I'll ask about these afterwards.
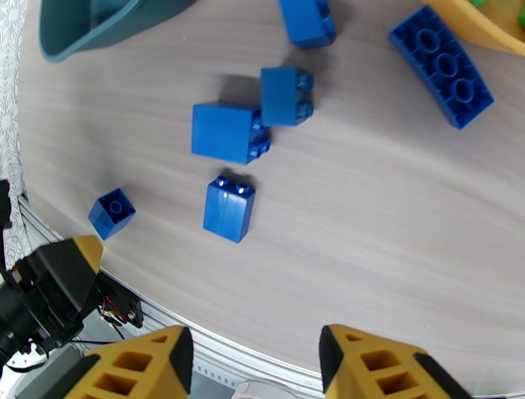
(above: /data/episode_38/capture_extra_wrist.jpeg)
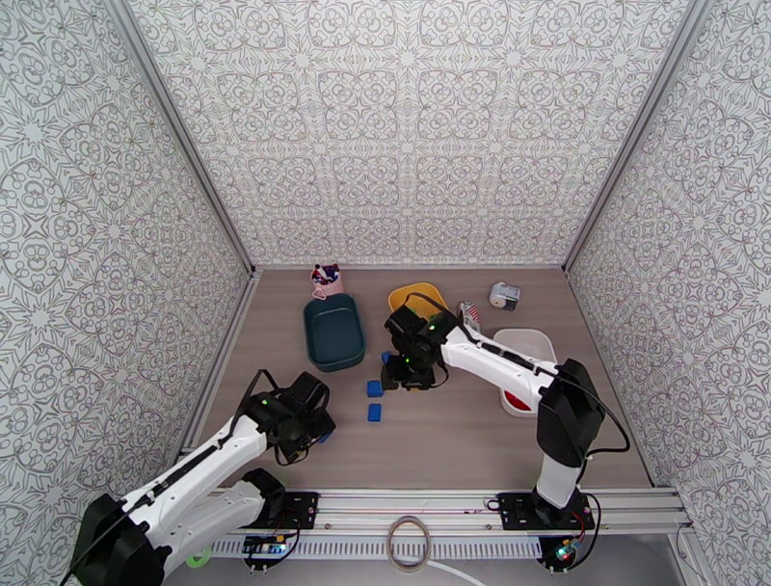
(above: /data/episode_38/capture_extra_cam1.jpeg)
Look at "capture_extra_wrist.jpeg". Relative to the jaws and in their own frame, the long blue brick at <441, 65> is 9.4 cm right, 10.0 cm up and 7.0 cm forward.
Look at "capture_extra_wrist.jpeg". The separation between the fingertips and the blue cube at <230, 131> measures 11.0 cm.
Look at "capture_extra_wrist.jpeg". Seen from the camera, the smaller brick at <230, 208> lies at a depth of 19.1 cm.
